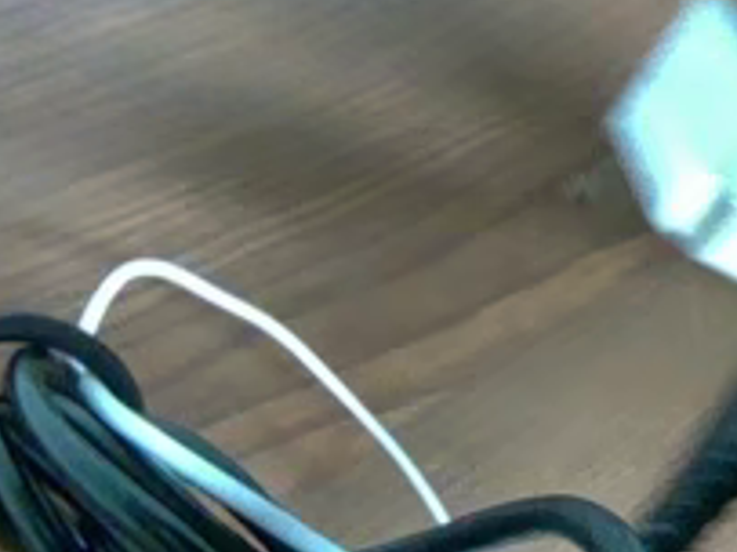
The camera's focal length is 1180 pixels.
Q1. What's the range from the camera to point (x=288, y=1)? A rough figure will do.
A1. ~49 centimetres

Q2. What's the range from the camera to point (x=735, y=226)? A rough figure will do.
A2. ~13 centimetres

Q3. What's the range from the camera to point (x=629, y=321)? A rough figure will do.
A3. ~45 centimetres

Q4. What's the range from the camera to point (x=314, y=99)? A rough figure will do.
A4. ~47 centimetres

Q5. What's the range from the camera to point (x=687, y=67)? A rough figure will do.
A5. ~14 centimetres

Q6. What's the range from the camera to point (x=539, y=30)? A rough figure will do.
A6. ~52 centimetres

